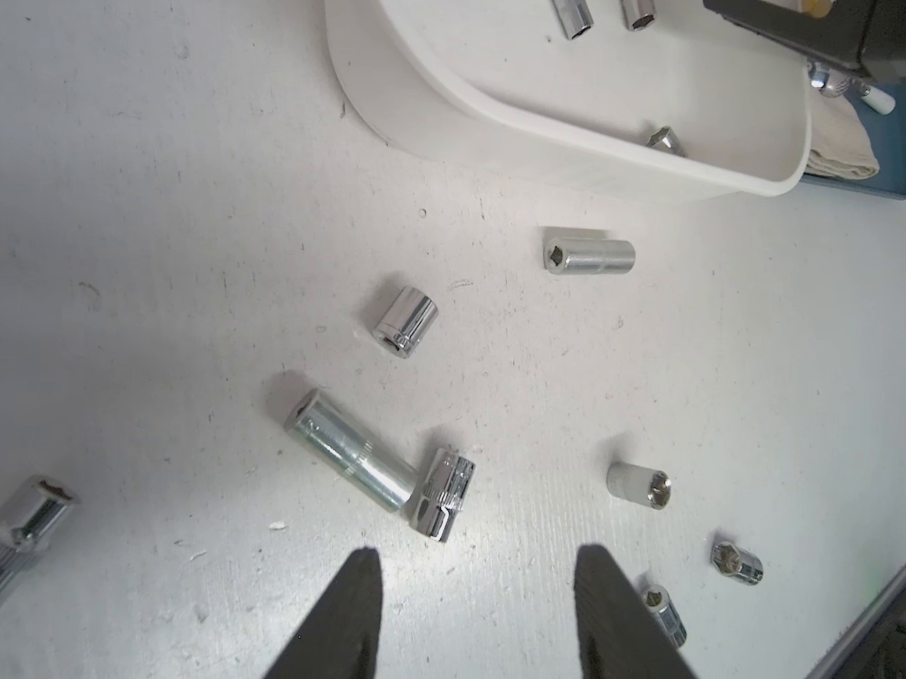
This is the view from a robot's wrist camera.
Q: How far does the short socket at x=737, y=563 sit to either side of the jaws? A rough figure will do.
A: Approximately 17 centimeters right.
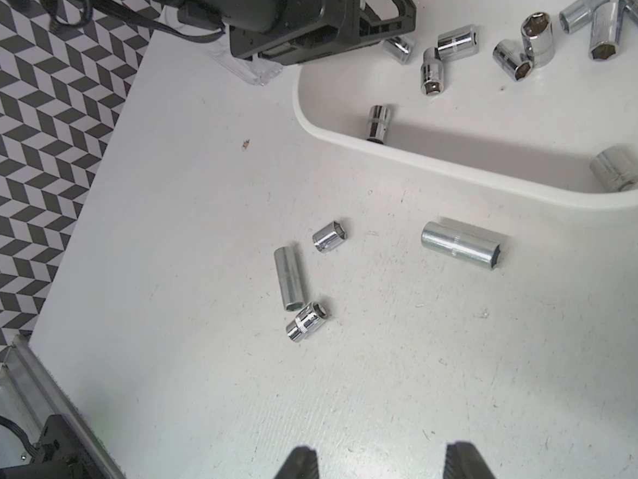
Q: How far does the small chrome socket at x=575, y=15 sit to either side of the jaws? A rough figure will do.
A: Approximately 13 centimeters right.
